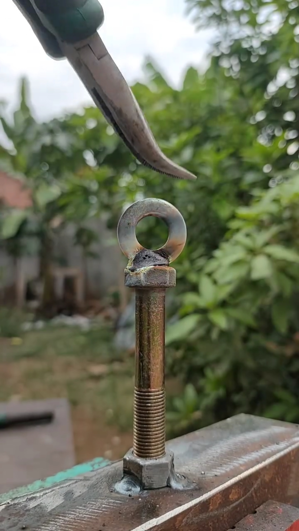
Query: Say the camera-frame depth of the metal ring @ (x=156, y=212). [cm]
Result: Approximately 26.6 centimetres.
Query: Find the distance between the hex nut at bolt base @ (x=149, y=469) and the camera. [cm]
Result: Approximately 25.9 centimetres.
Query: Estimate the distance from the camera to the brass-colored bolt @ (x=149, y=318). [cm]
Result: Approximately 26.2 centimetres.
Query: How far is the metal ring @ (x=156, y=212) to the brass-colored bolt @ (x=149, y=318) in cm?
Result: Approximately 4.0 centimetres.
